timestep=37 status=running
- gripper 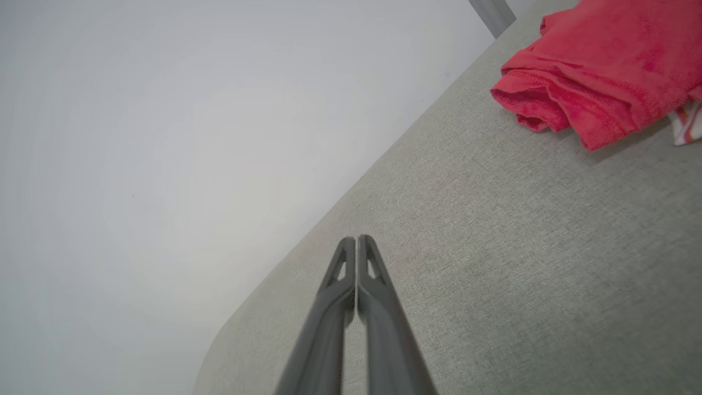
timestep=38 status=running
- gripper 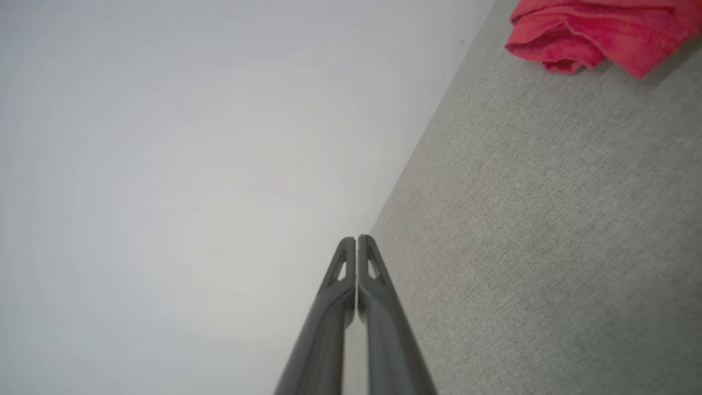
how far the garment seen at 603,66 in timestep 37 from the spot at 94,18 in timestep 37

624 mm

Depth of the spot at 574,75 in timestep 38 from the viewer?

173 mm

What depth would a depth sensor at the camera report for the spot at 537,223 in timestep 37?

172 mm

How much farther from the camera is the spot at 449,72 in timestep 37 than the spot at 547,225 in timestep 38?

351 mm

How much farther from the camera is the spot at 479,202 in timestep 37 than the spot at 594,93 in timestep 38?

57 mm

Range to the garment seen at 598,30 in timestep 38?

138 mm

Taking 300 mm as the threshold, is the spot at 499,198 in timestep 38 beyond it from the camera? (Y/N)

N

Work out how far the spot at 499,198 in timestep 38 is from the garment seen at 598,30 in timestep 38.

115 mm

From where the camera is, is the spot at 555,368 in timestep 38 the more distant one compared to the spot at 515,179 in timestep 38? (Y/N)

N

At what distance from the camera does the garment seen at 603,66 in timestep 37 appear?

158 mm

